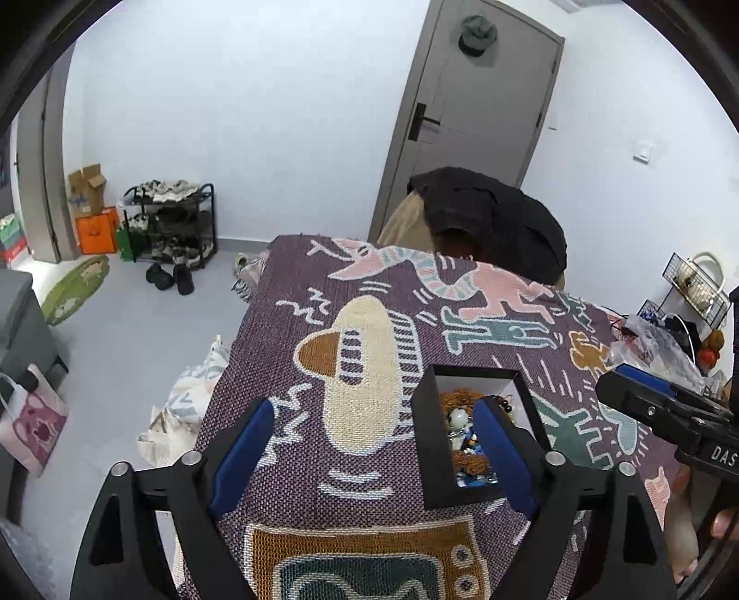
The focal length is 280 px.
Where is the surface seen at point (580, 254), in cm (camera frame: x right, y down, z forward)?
(98.6, -31.7, 105.2)

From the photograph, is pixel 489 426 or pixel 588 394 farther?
pixel 588 394

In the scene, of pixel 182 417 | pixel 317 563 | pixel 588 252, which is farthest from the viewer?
pixel 588 252

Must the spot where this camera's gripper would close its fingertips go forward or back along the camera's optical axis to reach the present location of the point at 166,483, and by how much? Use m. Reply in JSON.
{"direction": "back", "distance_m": 0.076}

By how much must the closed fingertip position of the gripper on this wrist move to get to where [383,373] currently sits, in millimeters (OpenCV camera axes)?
(12, 20, 165)

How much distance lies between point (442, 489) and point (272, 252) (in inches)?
14.91

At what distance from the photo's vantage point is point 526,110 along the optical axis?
1.170 m

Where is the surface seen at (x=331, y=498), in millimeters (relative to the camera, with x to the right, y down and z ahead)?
(-31, 136, 186)

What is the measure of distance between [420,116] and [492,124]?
0.435 meters

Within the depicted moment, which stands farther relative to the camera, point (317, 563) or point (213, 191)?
point (213, 191)

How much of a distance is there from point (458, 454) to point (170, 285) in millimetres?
1686

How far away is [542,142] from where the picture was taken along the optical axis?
4.106 feet

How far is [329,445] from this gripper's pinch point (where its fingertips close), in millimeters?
121

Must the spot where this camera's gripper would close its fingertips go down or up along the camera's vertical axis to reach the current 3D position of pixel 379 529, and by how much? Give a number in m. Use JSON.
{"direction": "down", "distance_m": 0.121}

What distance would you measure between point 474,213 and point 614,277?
0.801 meters

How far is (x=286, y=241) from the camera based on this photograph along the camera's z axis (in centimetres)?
43.0

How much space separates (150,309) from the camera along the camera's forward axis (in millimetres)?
1184

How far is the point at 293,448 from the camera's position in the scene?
0.211 metres

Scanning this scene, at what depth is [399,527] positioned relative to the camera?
17.6 cm

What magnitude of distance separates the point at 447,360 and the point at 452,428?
0.349ft

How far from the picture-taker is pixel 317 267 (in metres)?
0.415

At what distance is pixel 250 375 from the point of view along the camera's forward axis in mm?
245

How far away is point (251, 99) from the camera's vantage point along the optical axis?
1088mm

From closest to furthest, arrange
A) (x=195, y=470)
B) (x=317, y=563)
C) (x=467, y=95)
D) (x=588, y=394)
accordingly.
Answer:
1. (x=195, y=470)
2. (x=317, y=563)
3. (x=588, y=394)
4. (x=467, y=95)

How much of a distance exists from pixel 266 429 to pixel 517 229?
2.434 ft

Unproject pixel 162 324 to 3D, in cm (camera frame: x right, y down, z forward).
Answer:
(-104.5, 1.5, 114.3)

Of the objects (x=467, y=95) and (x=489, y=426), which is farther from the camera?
(x=467, y=95)
